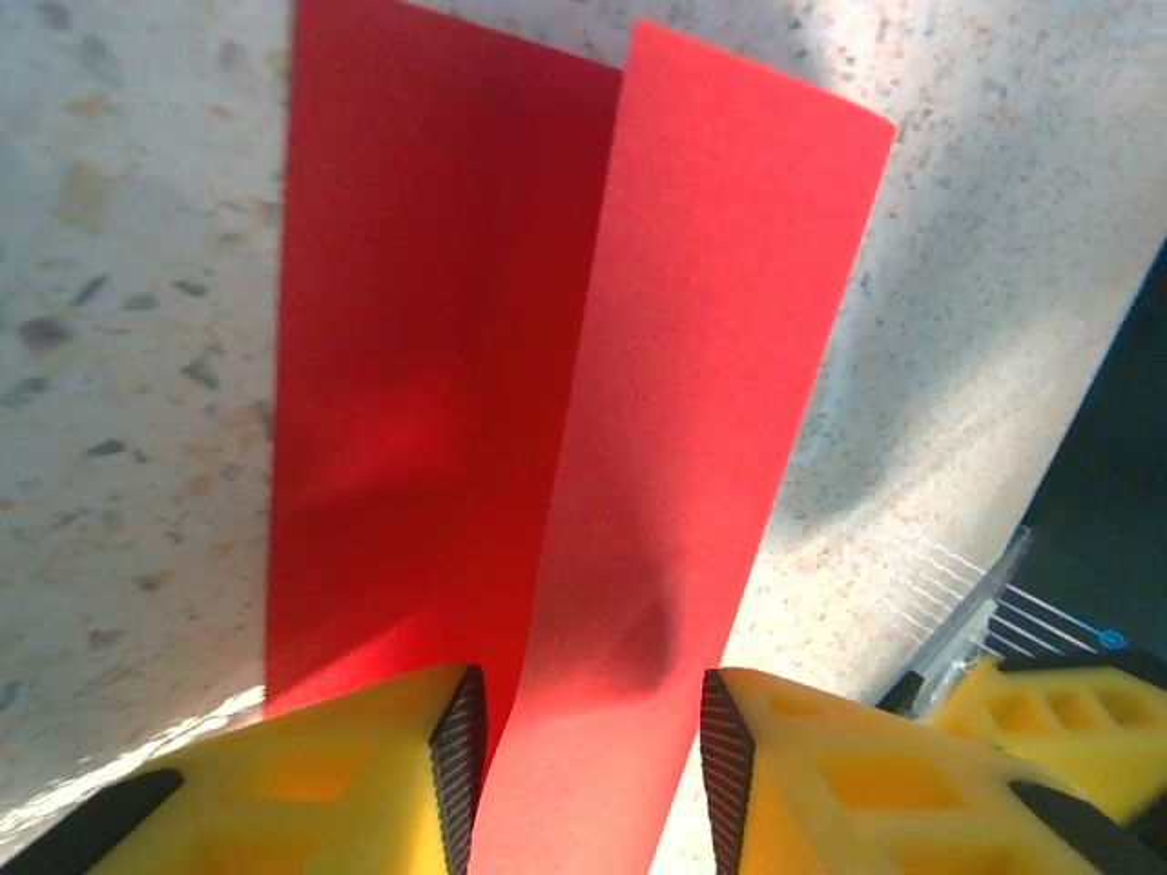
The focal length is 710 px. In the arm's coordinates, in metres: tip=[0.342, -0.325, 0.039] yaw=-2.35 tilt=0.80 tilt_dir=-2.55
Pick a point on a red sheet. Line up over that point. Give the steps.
Red sheet: at (504, 447)
Where the gripper would land: (489, 606)
Offset right in the picture ~ 0.007 m
Offset up in the picture ~ 0.026 m
Picture right, in the arm's axes = (cos(yaw), sin(yaw)) = (cos(-2.35), sin(-2.35)) = (-0.703, -0.711)
Picture up, in the arm's axes = (-sin(yaw), cos(yaw)) = (0.711, -0.703)
Move = offset right * picture right + offset up * picture up = 0.007 * (-0.703, -0.711) + 0.026 * (0.711, -0.703) = (0.014, -0.023) m
Target = tip + move = (0.342, -0.325) + (0.014, -0.023) = (0.356, -0.348) m
Distance to move = sqrt(0.014**2 + (-0.023)**2) = 0.027 m
Already lined up (within 0.02 m)? 0.027 >= 0.02, so no
